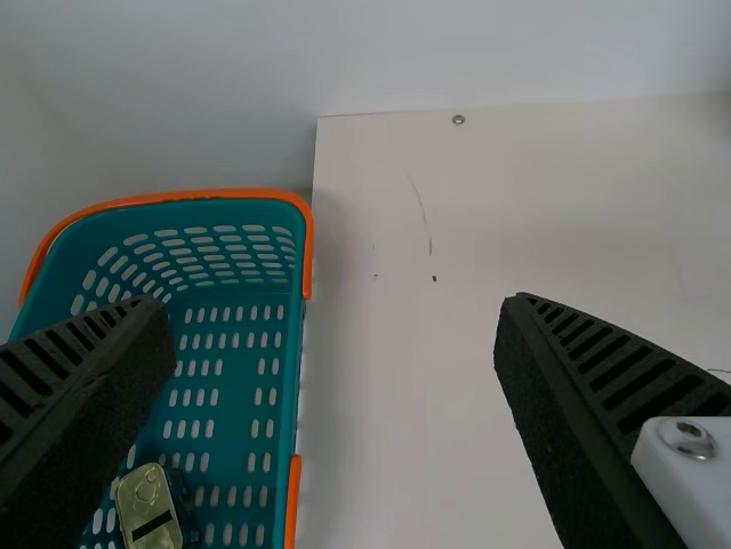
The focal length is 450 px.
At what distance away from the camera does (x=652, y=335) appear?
398 mm

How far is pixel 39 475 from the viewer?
6.7cm

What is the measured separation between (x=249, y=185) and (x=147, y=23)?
0.849ft

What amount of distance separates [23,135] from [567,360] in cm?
64.3

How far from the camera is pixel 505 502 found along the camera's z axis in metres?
0.349

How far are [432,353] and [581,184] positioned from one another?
0.249 m

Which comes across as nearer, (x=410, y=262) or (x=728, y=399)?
(x=728, y=399)

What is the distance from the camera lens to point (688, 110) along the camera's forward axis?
509mm

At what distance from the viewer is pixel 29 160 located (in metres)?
0.529

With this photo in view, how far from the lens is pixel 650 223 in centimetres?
44.8

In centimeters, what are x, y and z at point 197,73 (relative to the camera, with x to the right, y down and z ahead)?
(-19.1, -21.9, 50.2)

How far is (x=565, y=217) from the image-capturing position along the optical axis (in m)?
0.460

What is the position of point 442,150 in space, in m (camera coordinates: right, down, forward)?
(0.089, -0.135, 0.515)

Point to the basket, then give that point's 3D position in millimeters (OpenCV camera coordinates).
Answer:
(270, 198), at (-96, -69, 448)

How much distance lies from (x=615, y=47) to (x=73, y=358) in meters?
0.562

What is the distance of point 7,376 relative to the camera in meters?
0.080

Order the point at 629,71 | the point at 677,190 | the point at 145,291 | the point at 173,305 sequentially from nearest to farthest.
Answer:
1. the point at 677,190
2. the point at 629,71
3. the point at 145,291
4. the point at 173,305

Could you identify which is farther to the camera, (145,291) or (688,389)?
(145,291)
